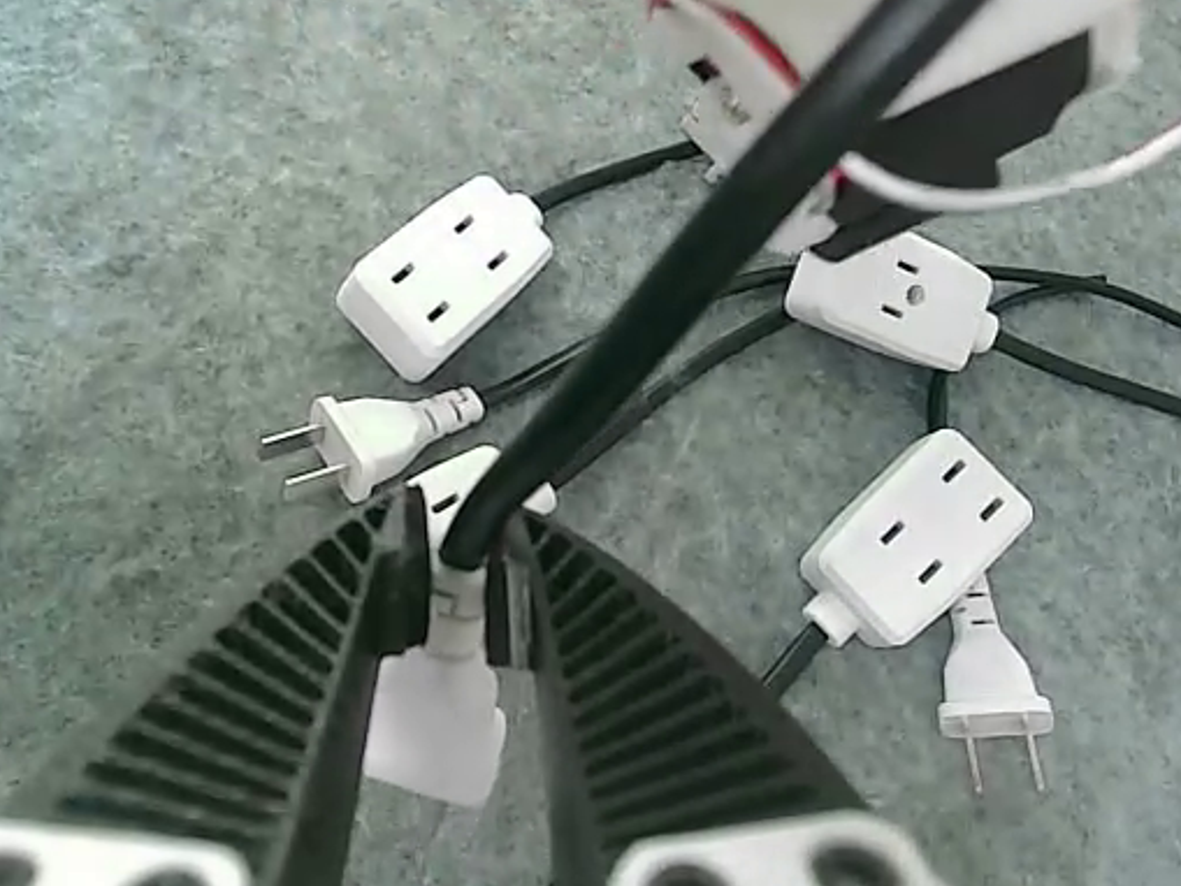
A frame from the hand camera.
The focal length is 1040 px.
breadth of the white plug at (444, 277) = 3.0 cm.
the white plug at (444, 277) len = 5.3 cm.
